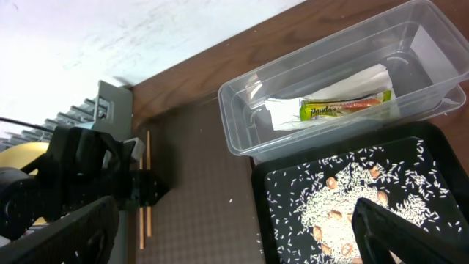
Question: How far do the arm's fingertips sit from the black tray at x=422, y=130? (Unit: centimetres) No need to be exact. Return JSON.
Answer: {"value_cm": 37}

